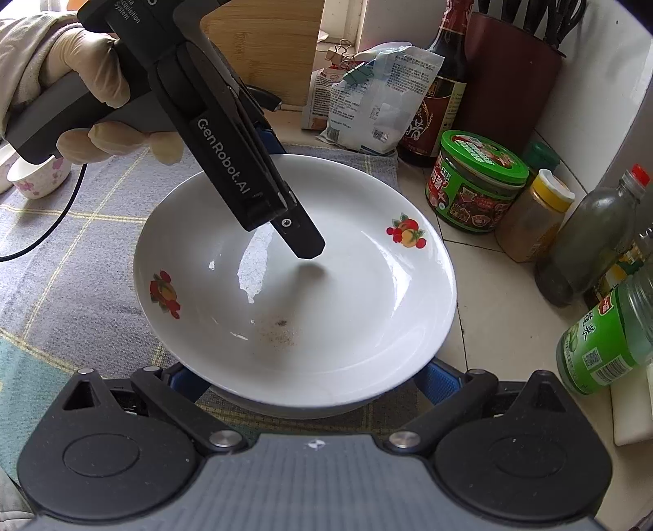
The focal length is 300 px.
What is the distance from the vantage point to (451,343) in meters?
0.218

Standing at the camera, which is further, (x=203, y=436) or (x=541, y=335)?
(x=541, y=335)

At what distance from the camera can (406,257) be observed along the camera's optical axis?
0.565 ft

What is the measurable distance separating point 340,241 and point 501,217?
216 mm

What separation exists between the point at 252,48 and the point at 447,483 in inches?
16.45

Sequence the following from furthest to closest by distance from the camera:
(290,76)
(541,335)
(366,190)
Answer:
(290,76), (541,335), (366,190)

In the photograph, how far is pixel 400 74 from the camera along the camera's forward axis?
275mm

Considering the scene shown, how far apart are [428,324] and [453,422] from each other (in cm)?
7.4

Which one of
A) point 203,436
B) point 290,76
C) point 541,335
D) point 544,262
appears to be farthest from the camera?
point 290,76

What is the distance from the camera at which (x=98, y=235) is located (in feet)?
0.797

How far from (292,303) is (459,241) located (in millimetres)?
216

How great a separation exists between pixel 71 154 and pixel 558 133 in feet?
1.530

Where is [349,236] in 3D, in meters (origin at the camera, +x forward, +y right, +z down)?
(0.187, 0.021, -0.028)

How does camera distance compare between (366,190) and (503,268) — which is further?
(503,268)

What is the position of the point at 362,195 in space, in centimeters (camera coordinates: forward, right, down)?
(19.1, 3.0, -5.6)

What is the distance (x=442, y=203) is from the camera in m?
0.294

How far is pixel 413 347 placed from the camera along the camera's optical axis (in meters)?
0.124

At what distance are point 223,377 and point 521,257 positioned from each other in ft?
1.035

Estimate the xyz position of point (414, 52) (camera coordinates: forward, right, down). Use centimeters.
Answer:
(25.0, 10.7, -25.0)

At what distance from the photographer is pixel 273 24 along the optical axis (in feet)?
0.881

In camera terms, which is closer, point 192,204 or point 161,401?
point 161,401

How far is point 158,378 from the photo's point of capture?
0.262 ft

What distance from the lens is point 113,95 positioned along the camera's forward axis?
0.098 m
